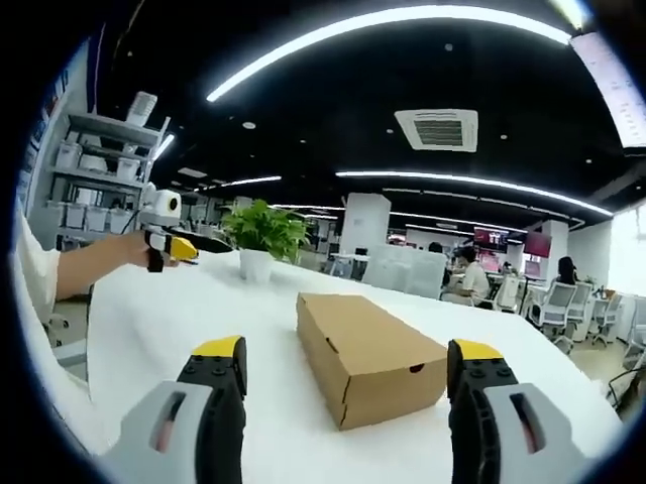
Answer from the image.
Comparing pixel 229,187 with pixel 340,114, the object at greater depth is pixel 229,187.
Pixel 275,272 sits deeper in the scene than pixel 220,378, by 1.04m.
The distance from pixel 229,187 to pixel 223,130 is 2.29m.
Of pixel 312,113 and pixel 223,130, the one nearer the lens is pixel 312,113.
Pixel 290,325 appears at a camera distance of 0.47m.
